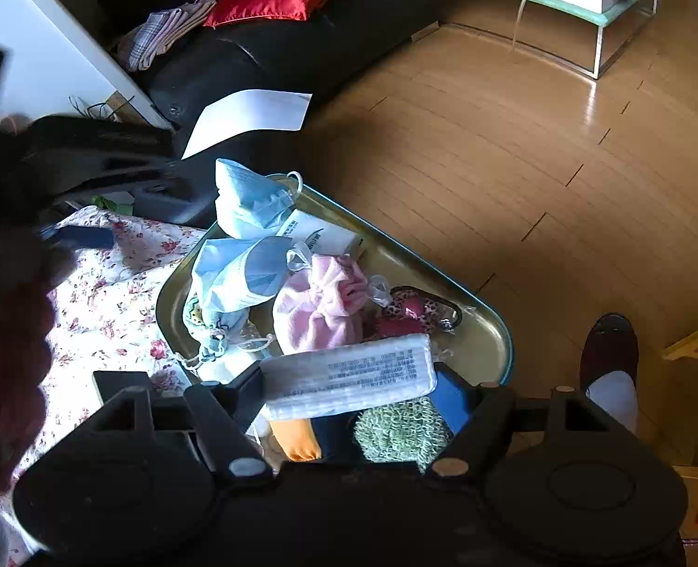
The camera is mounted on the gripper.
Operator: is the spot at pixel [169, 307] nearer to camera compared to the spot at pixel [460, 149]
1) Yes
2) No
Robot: 1
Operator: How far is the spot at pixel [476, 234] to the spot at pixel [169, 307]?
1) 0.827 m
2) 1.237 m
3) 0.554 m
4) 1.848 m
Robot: 3
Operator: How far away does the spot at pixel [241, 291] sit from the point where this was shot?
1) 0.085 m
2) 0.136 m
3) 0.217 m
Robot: 3
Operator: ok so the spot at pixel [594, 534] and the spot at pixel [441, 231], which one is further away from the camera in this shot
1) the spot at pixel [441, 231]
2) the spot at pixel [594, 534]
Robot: 1
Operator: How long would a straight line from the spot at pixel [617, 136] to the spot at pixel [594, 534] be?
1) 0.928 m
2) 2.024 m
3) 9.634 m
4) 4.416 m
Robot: 1
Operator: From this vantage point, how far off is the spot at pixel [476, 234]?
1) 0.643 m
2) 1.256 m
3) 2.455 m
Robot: 1
